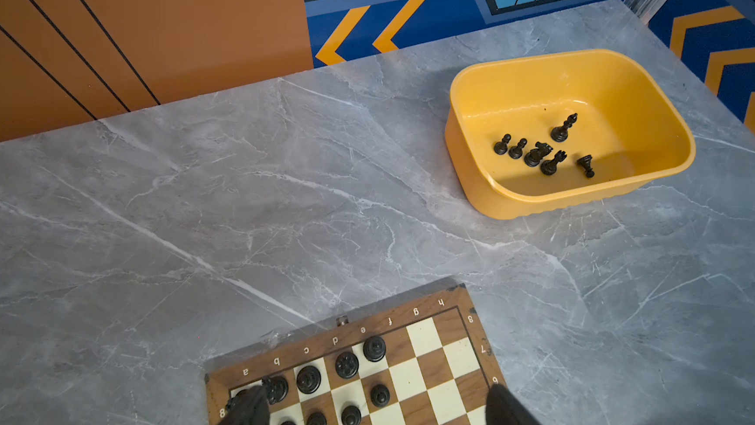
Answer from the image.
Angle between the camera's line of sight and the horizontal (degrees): 63 deg
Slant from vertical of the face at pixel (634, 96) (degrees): 5 deg
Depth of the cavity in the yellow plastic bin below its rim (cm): 6.2 centimeters
